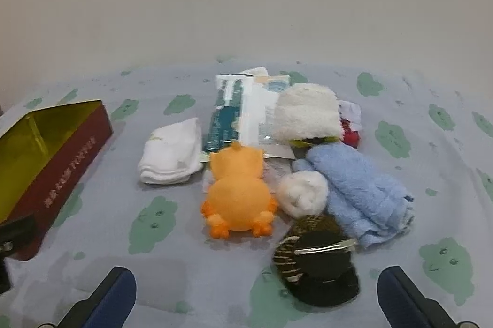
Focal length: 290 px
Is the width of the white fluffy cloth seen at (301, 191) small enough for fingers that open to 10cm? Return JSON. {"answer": true}
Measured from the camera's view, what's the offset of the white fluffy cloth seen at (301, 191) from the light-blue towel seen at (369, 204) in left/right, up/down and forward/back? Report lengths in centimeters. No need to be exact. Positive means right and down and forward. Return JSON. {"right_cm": -5, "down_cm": -1, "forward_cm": 2}
